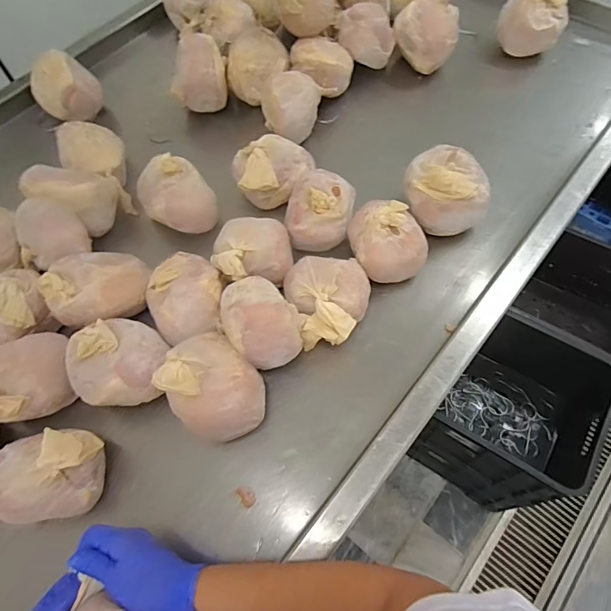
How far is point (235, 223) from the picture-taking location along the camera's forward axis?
0.652m

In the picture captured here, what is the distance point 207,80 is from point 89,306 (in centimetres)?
47.2

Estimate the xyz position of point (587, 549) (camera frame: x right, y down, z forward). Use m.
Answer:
(0.834, 0.720, 1.245)

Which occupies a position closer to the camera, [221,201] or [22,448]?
[22,448]

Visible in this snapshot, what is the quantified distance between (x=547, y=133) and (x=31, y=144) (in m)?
1.155

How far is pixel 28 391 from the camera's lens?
1.829 feet

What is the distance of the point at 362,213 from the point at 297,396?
0.293 meters

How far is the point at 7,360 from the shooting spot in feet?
1.776

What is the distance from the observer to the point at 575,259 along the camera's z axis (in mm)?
1332

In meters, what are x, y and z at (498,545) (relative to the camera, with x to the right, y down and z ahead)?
(0.583, 0.728, 1.277)

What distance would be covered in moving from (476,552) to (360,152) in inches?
47.43

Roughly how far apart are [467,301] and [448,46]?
0.546m

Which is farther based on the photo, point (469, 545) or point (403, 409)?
point (469, 545)

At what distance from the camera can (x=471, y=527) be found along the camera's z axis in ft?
4.261

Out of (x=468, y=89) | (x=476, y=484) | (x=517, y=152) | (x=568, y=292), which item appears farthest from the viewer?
(x=568, y=292)

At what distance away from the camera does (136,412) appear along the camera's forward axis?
2.049ft

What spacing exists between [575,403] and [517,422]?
0.168 metres

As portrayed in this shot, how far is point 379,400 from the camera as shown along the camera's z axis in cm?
56.4

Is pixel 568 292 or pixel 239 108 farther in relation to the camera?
pixel 568 292

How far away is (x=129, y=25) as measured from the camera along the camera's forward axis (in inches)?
40.39

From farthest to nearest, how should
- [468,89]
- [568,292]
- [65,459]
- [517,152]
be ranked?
[568,292] → [468,89] → [517,152] → [65,459]

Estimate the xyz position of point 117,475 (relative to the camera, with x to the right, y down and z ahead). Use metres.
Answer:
(-0.256, 0.233, 0.581)

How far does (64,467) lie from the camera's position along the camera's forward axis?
1.657 feet
